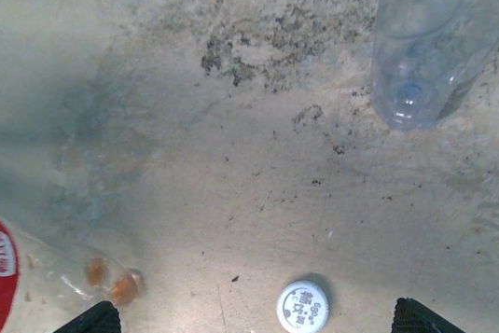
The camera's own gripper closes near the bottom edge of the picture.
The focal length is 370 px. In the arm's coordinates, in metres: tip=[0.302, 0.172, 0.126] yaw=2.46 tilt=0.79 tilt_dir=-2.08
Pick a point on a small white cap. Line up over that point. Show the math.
Small white cap: at (303, 308)
Going straight down, the gripper lands at: (293, 311)
Gap right in the picture ≈ 0.006 m
Gap up in the picture ≈ 0.002 m
Picture right, in the arm's axes = (cos(yaw), sin(yaw)) = (cos(2.46), sin(2.46)) = (-0.777, 0.630)
Picture up, in the arm's axes = (-sin(yaw), cos(yaw)) = (-0.630, -0.777)
Move = gap right * picture right + gap up * picture up = 0.006 * (-0.777, 0.630) + 0.002 * (-0.630, -0.777) = (-0.006, 0.002) m
New position = tip + move = (0.302, 0.172) + (-0.006, 0.002) = (0.296, 0.174) m
Length of the move = sqrt((-0.006)^2 + 0.002^2) = 0.006 m
Lined up before moving (within 0.02 m)? 0.006 < 0.02, so yes
